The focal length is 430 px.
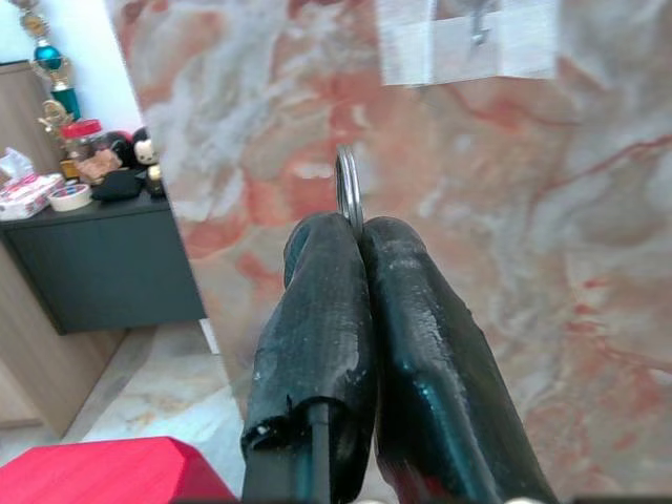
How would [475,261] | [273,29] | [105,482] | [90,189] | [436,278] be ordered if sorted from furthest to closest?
[90,189], [105,482], [475,261], [273,29], [436,278]

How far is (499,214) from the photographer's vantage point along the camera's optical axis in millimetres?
293

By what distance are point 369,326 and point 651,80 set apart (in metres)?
0.29

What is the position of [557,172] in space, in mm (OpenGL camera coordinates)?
(150, 48, -281)

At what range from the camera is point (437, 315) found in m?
0.06

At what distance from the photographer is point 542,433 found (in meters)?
0.40

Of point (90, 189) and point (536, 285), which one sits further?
point (90, 189)

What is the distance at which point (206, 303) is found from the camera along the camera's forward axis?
32.2cm

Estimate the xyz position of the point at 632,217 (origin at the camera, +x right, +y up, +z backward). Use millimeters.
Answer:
(213, 19, -298)

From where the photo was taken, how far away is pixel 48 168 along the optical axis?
1188 mm

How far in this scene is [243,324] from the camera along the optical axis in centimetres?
33.1

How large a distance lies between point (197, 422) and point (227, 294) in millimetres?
931

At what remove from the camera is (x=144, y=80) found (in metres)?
0.25

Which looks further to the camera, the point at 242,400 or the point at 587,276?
the point at 242,400

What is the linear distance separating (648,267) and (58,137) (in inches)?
53.29

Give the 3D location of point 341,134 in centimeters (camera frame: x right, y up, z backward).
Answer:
(0.5, 6.9, -26.7)

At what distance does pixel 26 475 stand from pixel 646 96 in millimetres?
740

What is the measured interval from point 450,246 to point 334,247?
9.64 inches

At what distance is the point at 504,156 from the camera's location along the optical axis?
0.903ft

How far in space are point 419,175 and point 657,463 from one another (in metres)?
0.41

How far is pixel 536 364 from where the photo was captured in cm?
35.6

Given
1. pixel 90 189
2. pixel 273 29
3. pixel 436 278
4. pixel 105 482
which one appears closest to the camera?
pixel 436 278

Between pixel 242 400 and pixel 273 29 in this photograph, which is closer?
pixel 273 29
